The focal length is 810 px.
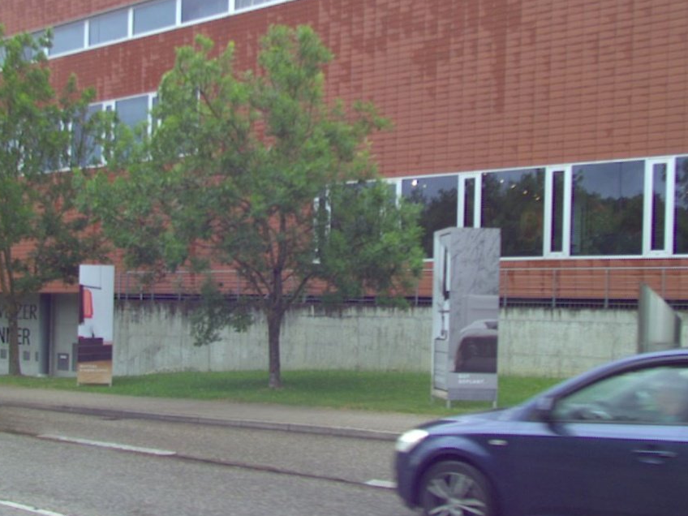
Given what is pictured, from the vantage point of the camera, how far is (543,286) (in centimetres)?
2363

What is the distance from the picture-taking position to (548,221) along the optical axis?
2366 cm

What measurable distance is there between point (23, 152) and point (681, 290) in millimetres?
17541

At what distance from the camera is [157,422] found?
14078 millimetres

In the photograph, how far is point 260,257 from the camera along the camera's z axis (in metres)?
18.0

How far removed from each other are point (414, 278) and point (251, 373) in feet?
26.1

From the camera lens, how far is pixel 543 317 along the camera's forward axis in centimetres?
2177

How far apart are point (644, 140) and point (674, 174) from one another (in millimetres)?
1175

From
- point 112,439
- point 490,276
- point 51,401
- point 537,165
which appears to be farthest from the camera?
point 537,165

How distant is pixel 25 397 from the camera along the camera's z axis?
1767 centimetres

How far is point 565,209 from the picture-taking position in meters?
23.5

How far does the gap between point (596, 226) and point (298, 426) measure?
18.4 m

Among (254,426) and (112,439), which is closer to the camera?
(112,439)

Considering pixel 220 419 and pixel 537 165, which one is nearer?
pixel 220 419

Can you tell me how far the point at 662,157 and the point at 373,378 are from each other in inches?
368

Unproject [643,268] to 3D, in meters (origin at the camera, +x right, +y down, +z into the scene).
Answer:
(7.66, 0.30, 22.46)

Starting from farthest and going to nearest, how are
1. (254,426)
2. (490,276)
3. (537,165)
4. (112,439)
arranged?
(537,165) > (490,276) > (254,426) > (112,439)

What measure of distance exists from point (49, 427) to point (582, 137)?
16.5 metres

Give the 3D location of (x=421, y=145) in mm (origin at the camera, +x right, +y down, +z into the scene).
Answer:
(2259, -3291, 25593)

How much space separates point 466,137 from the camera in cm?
2493

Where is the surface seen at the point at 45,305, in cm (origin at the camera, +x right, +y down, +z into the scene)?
(-1351, 204, 3519)

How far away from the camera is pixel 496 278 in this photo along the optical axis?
48.8ft

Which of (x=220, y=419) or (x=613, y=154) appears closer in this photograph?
(x=220, y=419)
